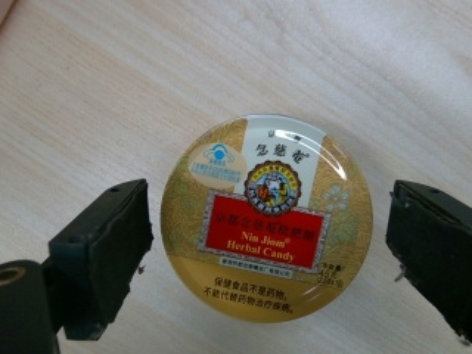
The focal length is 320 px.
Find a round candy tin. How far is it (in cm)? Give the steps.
Pixel: (267, 216)
Edges: (266, 115), (266, 320)
Apparent size = 320 - 115 = 205 px
True size ≈ 6.8 cm
Distance from the camera = focal length · true size / apparent size = 320 · 6.8 / 205 = 10.6 cm
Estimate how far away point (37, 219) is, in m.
0.133
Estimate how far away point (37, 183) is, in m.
0.131
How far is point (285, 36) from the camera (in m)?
0.122
